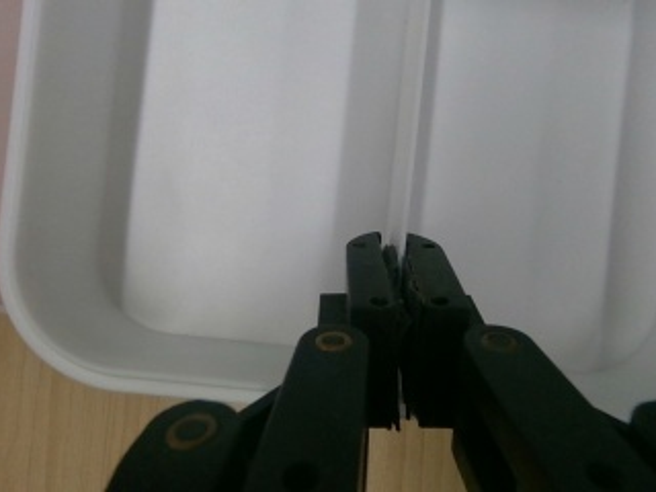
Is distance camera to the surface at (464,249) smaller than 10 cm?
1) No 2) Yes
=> 1
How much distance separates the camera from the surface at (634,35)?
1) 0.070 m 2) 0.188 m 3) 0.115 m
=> 2
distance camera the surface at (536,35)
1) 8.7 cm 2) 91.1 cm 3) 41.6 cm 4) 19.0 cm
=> 4
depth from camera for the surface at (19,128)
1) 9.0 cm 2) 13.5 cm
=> 2
